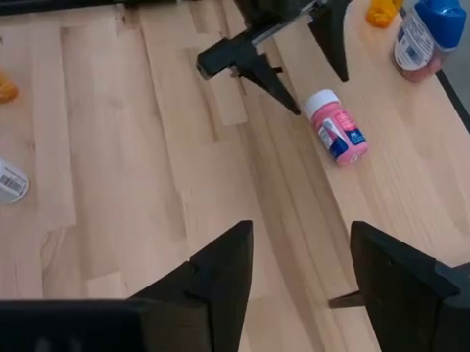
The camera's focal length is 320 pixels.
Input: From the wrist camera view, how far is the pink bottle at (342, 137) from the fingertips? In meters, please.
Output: about 0.23 m
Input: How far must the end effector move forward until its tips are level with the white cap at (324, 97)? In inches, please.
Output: about 10 in
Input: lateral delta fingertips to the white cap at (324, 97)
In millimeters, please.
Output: 40 mm to the right
